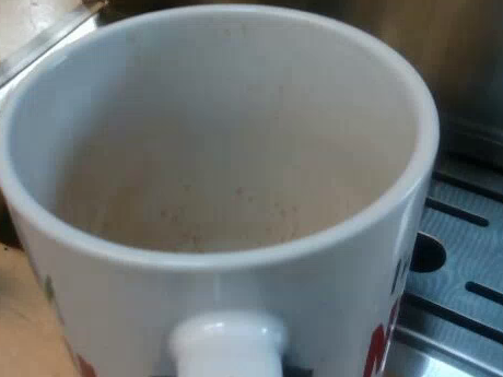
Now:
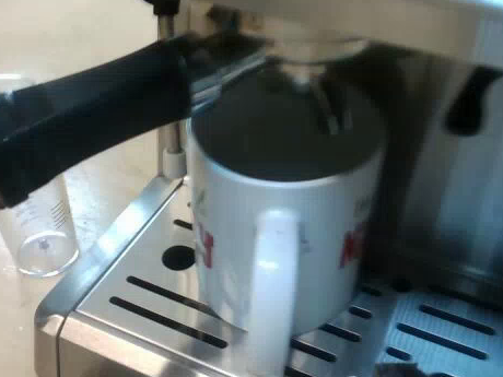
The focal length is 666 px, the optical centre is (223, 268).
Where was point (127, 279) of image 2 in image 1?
hidden
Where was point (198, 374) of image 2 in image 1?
hidden
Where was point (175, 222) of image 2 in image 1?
hidden
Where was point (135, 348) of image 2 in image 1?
hidden
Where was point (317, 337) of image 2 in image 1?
hidden
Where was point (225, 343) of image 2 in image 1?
hidden
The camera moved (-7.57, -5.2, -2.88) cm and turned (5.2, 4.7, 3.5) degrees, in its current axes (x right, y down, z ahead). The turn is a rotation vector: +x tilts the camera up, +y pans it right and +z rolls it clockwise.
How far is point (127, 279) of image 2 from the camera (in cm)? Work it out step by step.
Same point in image 1: hidden, so can't triangulate
Estimated depth ≈ 34.3 cm
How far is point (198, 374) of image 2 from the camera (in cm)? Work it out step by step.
Same point in image 1: hidden, so can't triangulate
Estimated depth ≈ 30.4 cm
